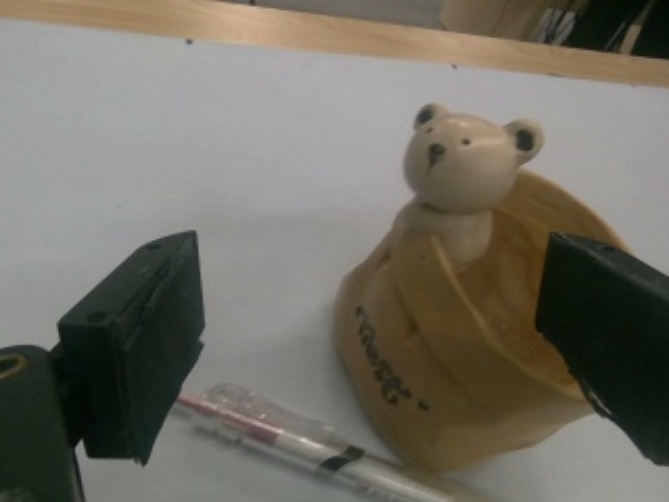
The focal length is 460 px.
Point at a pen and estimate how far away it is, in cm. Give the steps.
Location: (233, 413)
Opposite edges: (319, 470), (334, 431)
Size in pixels = √((334 − 319)² + (470 − 431)²) = 42 px
True size ≈ 1.3 cm
Depth = focal length × true size / size in pixels = 460 × 1.3 / 42 = 14.2 cm
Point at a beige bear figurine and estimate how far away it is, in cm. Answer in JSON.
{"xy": [467, 390], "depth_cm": 12.0}
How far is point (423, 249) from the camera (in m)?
0.124
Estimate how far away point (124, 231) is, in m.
0.188
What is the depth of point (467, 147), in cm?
11.5
